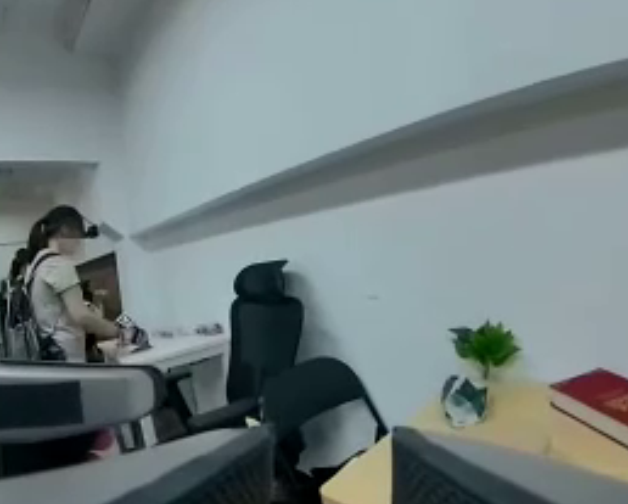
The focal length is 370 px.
Operator: Out of the spot at pixel 120,91 and the spot at pixel 436,103, which is closer in?
Robot: spot at pixel 436,103
Operator: I'd like the distance from the camera to the spot at pixel 171,91. I need it in meters.
Robot: 2.13
Operator: Estimate the camera's range to the spot at pixel 546,178. I need it in meters.
Robot: 0.86
Operator: Nearer to camera: the spot at pixel 278,288, or the spot at pixel 417,305?
Robot: spot at pixel 417,305
Operator: Estimate the distance from the camera to the spot at pixel 154,320. I need it in meters.
Robot: 2.91
